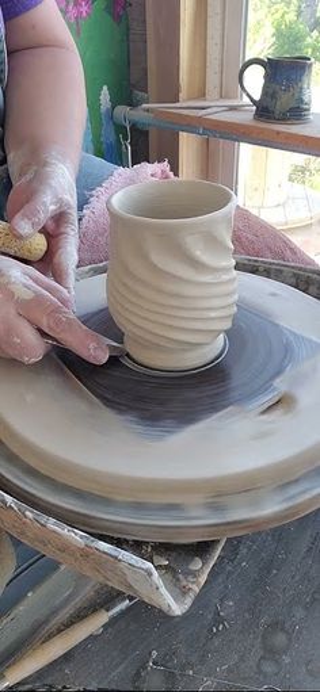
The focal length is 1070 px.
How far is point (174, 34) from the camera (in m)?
1.734
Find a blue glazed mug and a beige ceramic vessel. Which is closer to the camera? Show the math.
Blue glazed mug: at (282, 88), depth ≈ 155.6 cm
Beige ceramic vessel: at (172, 271), depth ≈ 85.0 cm
Depths: 85.0 < 155.6
Closer to the camera: beige ceramic vessel
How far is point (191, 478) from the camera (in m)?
0.813
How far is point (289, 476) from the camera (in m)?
0.829
